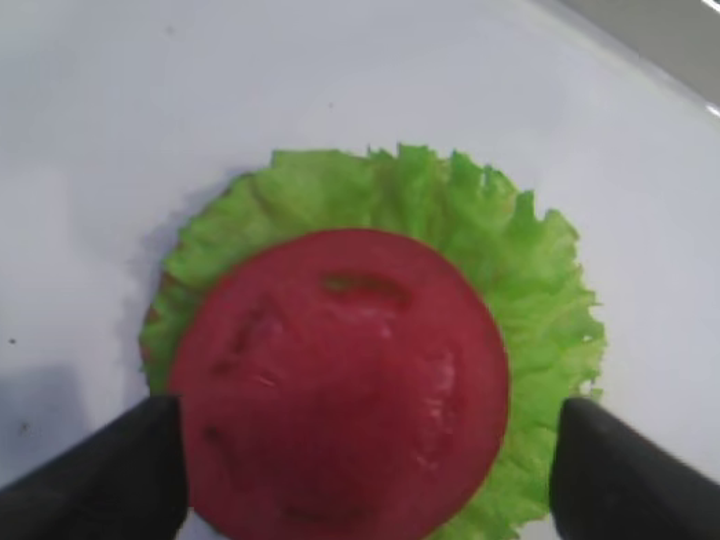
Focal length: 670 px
- Relative to my fingertips, how far to the side is the slice near (337,378)?
- Left: 0.7 centimeters.
- Should the hand be moved left or right to match up with the frilly green lettuce leaf?
A: left B: right
- B: right
- Along the gripper's pointing direction, would the slice near (337,378) lie beyond a 6 centimeters advance?
A: Yes B: No
- B: No
- To have my jaws aim straight at the frilly green lettuce leaf, which way in my camera view: up or down?
A: up B: down
- A: up
- Given the gripper's current pointing direction, how far ahead of the fingertips is the frilly green lettuce leaf?
A: 6.0 centimeters B: 3.3 centimeters
- A: 6.0 centimeters
